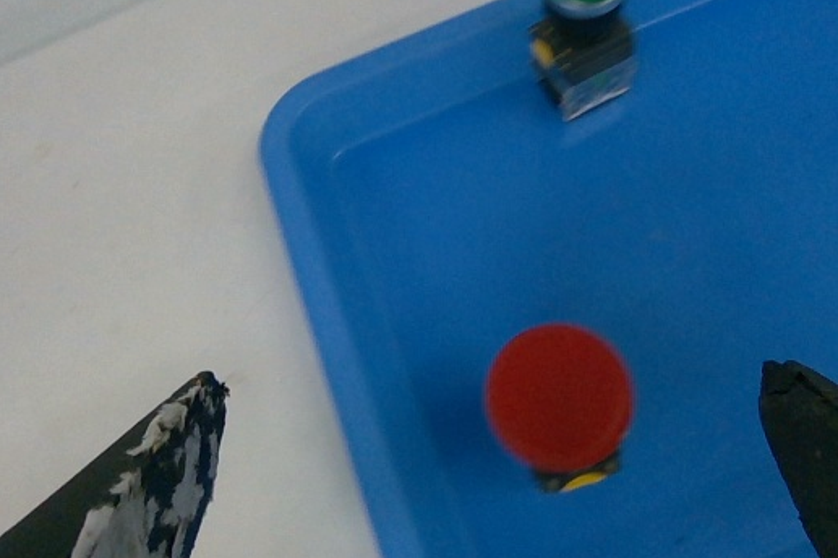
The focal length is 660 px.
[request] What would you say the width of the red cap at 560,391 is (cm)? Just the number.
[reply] 3.7
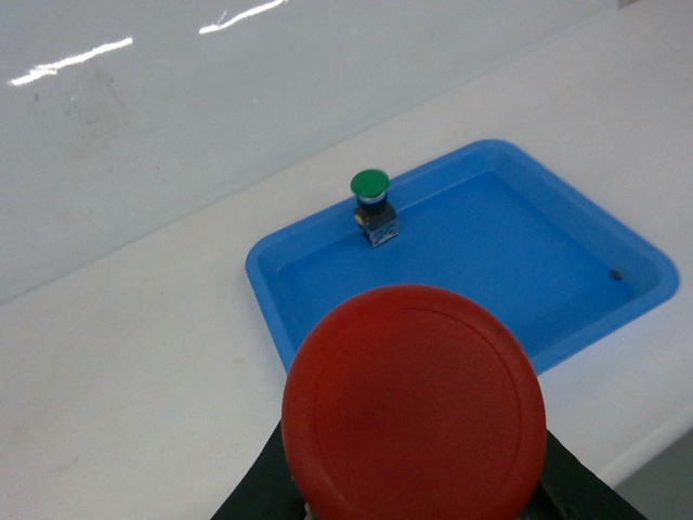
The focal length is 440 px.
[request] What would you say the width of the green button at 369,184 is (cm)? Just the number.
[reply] 3.7
